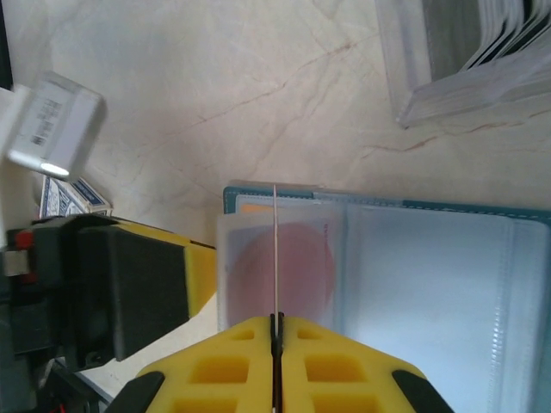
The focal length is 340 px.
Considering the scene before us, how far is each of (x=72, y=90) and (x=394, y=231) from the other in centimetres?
15.3

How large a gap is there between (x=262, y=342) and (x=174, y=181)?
0.177 metres

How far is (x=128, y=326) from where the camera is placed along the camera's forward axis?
14.9 centimetres

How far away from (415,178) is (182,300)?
118 millimetres

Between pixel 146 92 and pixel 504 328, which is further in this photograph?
pixel 146 92

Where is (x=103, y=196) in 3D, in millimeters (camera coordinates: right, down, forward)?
(-145, -10, 292)

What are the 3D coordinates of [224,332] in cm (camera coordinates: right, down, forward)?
(-1.1, 2.9, 7.9)

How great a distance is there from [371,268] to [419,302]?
0.96 inches

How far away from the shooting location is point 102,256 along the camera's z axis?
14.6cm

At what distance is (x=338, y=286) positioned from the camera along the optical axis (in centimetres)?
16.7

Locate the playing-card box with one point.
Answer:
(73, 196)

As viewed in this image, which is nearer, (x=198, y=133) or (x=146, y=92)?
(x=198, y=133)

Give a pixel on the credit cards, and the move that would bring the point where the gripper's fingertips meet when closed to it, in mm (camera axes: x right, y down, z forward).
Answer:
(469, 43), offset (70, -95, 29)

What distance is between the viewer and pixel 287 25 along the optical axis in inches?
6.47

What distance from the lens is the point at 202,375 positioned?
0.069 meters

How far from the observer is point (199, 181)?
21.7cm

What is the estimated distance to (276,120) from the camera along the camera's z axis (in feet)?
0.576

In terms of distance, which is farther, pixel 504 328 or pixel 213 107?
pixel 213 107

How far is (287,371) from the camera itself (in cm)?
6.3
